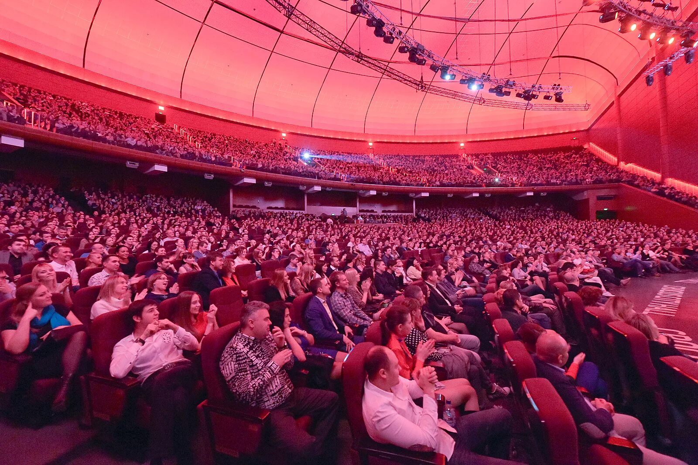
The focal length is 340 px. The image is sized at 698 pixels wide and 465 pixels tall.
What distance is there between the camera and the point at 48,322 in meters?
2.29

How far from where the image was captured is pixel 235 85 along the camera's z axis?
661 inches

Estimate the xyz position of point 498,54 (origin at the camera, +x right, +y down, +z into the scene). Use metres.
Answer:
(7.59, -9.01, 17.23)

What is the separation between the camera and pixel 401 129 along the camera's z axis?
22.3 meters

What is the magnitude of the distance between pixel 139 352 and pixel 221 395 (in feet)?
2.10

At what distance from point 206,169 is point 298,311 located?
1157 centimetres

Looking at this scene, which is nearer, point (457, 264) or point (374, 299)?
point (374, 299)

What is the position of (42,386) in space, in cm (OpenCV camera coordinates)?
(-189, 94, 209)

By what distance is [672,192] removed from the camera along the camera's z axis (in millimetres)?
13094

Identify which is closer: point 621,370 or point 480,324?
point 621,370

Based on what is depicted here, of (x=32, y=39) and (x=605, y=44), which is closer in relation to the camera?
(x=32, y=39)

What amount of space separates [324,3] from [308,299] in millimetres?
14234

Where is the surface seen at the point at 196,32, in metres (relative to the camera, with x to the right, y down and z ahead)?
(-6.23, -8.19, 13.95)

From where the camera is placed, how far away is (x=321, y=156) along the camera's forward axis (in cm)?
2020

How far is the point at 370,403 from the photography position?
1427 millimetres

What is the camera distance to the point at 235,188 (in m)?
16.6

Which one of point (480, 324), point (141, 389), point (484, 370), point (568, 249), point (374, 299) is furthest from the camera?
point (568, 249)

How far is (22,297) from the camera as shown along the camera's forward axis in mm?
2158

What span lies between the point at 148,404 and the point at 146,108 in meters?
16.0

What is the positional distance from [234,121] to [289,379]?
17.6 m

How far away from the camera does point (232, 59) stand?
51.3 feet

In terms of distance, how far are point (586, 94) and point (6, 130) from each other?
25296 millimetres

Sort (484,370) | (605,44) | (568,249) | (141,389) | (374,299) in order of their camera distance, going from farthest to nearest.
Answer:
1. (605,44)
2. (568,249)
3. (374,299)
4. (484,370)
5. (141,389)
